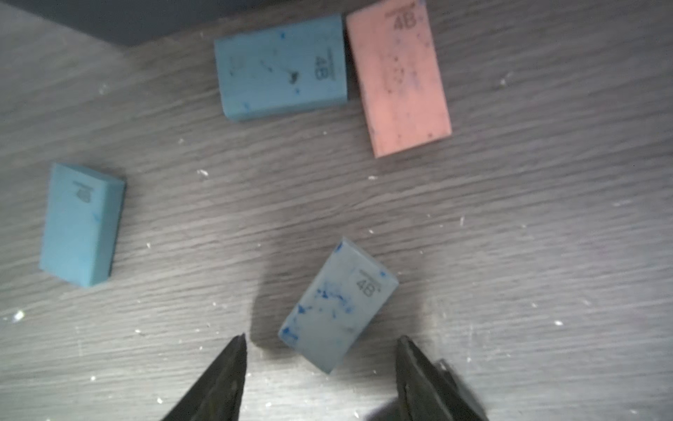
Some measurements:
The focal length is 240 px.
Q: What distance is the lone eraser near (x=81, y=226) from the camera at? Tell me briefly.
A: About 0.093 metres.
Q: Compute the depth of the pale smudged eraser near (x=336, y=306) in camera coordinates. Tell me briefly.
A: Close to 0.087 metres.
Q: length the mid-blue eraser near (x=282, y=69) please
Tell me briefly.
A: Roughly 0.043 metres at its longest.
